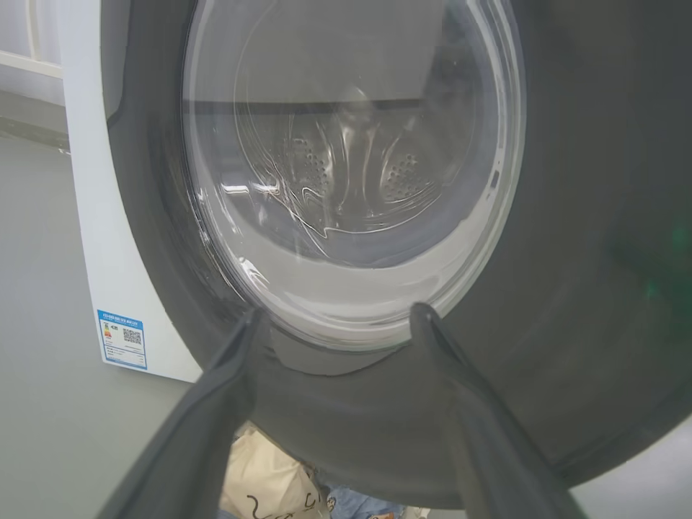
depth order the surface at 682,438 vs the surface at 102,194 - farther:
The surface at 682,438.
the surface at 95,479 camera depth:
44 cm.
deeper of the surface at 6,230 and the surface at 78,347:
The surface at 6,230.
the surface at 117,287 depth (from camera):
48 cm.
